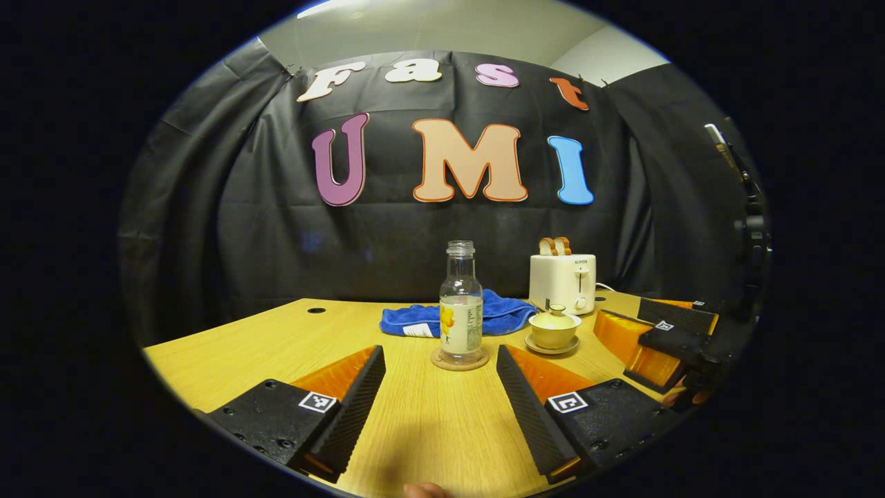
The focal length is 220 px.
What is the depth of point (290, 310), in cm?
51.1
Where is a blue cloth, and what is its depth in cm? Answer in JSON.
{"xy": [508, 312], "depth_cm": 43.2}
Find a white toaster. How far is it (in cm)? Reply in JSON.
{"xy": [563, 274], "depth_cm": 43.0}
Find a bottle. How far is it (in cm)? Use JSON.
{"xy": [459, 289], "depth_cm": 27.5}
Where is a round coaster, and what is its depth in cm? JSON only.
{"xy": [438, 360], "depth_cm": 29.6}
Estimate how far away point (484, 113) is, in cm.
60.3
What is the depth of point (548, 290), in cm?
47.0
